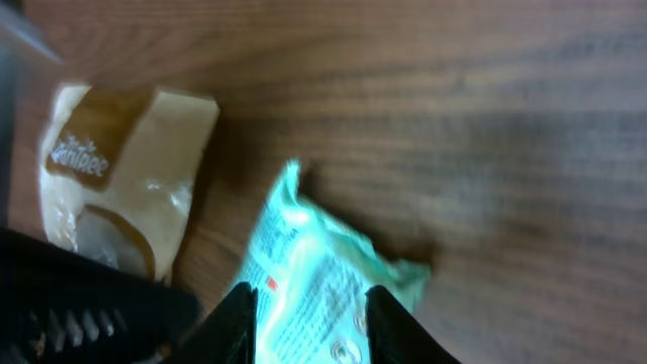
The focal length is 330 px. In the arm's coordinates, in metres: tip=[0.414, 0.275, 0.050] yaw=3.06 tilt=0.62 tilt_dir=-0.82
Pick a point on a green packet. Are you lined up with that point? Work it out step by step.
Green packet: pixel (313, 266)
Going straight down, the gripper lands at: (371, 263)
Gap right in the image ≈ -0.025 m
Gap up in the image ≈ -0.003 m
Image right, in the arm's axes = (cos(yaw), sin(yaw)) = (cos(3.06), sin(3.06)) = (-0.997, 0.082)
Image up, in the arm's axes = (-sin(yaw), cos(yaw)) = (-0.082, -0.997)
Move = gap right · image right + gap up · image up = -0.025 · (-0.997, 0.082) + (-0.003) · (-0.082, -0.997) = (0.025, 0.001) m
Goal = tip + move = (0.414, 0.275) + (0.025, 0.001) = (0.439, 0.276) m
Length of the move = √(0.025² + 0.001²) = 0.025 m
Lined up (within 0.02 m)? 0.025 ≥ 0.02, so no
